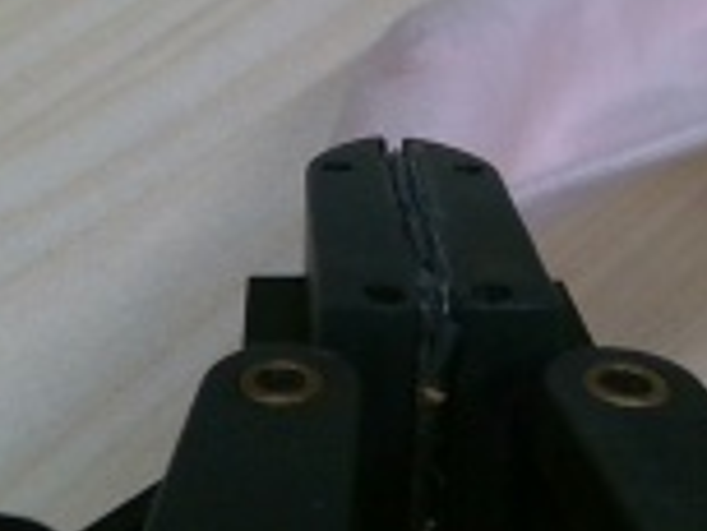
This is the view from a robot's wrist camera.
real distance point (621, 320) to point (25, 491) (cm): 9.2
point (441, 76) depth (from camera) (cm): 14.6
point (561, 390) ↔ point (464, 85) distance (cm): 8.1
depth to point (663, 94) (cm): 15.9
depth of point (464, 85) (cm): 14.8
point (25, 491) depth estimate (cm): 14.3
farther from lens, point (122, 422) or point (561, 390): point (122, 422)
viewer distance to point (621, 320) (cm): 15.7
